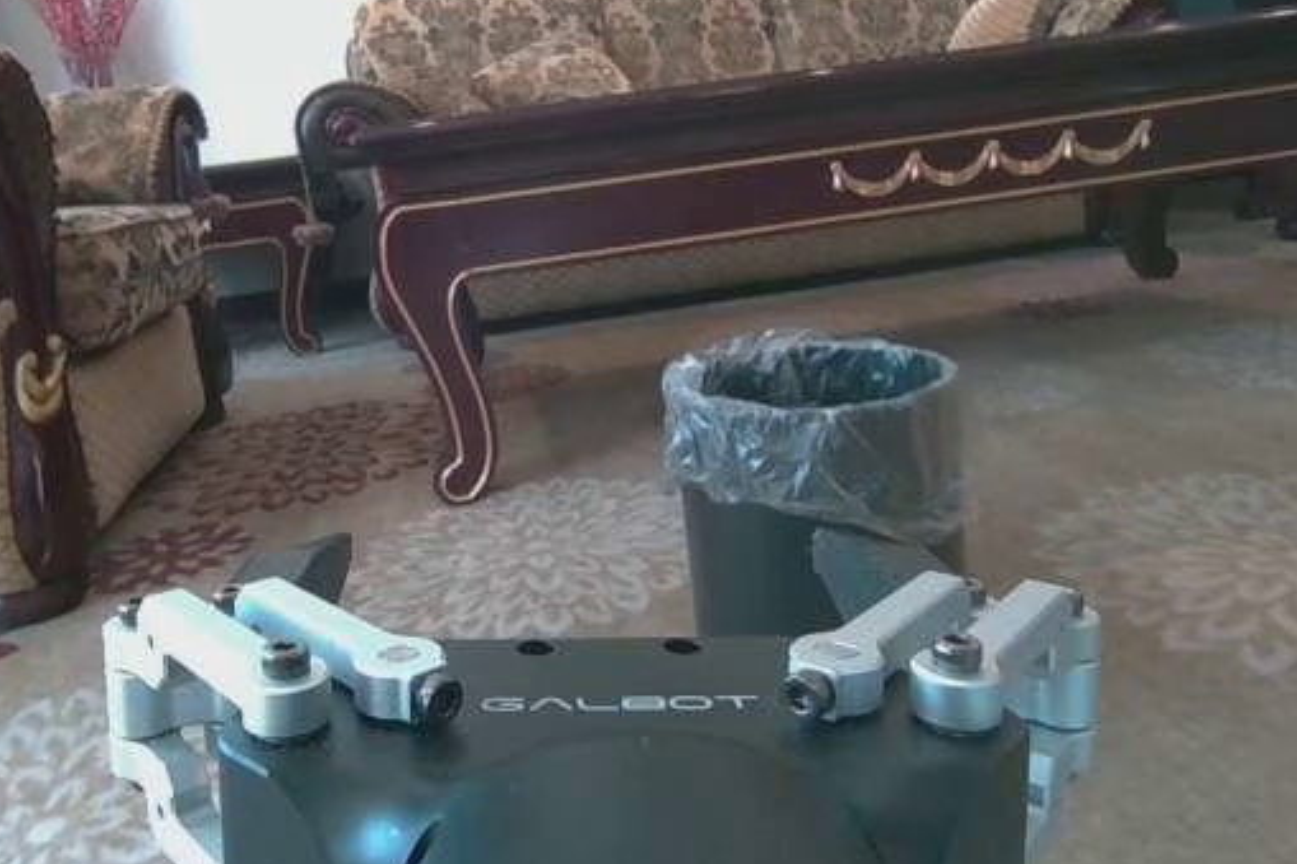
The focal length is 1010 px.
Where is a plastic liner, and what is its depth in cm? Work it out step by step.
Location: (793, 421)
Edge pixels: (666, 416), (960, 448)
Size in the image = sqrt((960 - 666)^2 + (448 - 416)^2) = 296 px
Actual size ≈ 21.2 cm
Depth = focal length * actual size / size in the image = 1010 * 21.2 / 296 = 72.3 cm
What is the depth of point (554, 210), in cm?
130.8
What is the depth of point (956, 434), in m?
0.731
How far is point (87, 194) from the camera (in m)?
1.724
